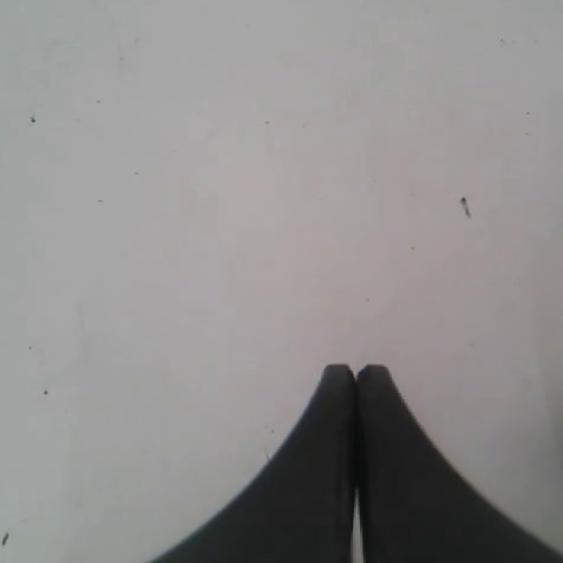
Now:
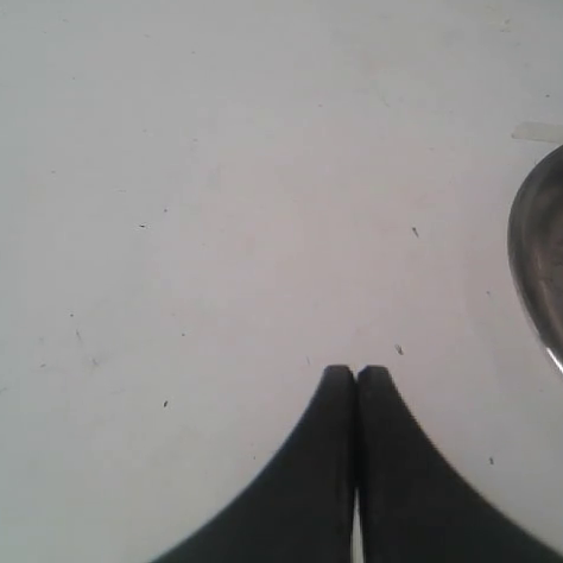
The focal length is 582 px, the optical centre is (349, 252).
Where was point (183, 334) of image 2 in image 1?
[76, 396]
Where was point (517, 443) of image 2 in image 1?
out of view
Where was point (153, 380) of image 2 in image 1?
[20, 486]
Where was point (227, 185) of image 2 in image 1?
[170, 105]
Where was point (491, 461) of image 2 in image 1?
out of view
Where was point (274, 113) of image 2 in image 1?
out of view
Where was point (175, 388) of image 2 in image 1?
[55, 505]
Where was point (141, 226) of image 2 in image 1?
[20, 171]
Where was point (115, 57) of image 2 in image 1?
out of view
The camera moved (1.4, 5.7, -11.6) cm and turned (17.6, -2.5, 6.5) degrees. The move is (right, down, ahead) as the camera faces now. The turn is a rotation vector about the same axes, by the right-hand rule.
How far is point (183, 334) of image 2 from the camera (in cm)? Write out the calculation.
Match in image 1: (76, 396)
Lens distortion: small
Without the rotation = (76, 396) rotated by (-17.6, 2.5, -6.5) degrees = (101, 637)
Parallax in y = 637 - 334 = 303 px
Pixels from centre = 637 - 252 = 385 px
Depth = (focal length * move down - pixels from centre * move ahead) / parallax = (582 * 5.7 - 385 * (-11.6)) / 303 = (3317.4 - (-4466)) / 303 = 7783.4 / 303 = 25.7 cm
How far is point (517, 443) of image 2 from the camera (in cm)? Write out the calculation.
Match in image 1: out of view, so can't triangulate
Depth: about 23.1 cm
